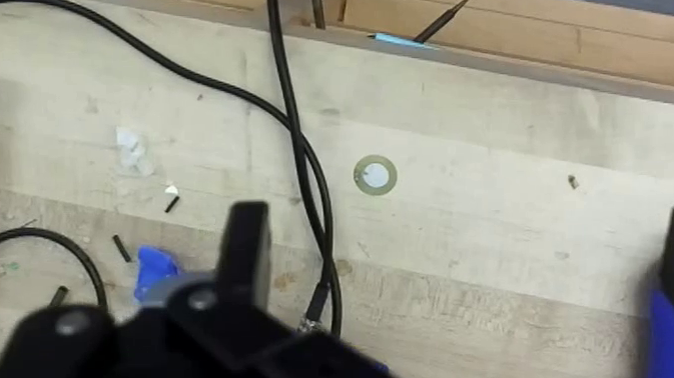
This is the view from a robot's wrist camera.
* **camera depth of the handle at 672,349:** 433 millimetres
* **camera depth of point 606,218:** 444 millimetres
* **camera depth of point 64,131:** 472 millimetres
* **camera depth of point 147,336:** 114 millimetres
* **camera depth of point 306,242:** 477 millimetres
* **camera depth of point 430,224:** 461 millimetres
